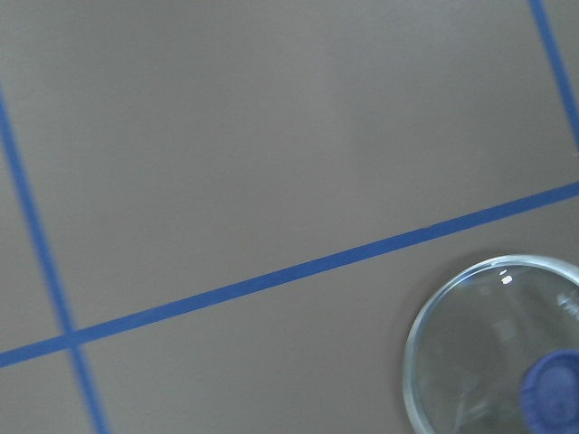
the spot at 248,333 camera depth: 32 centimeters
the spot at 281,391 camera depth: 32 centimeters
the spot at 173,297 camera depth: 32 centimeters
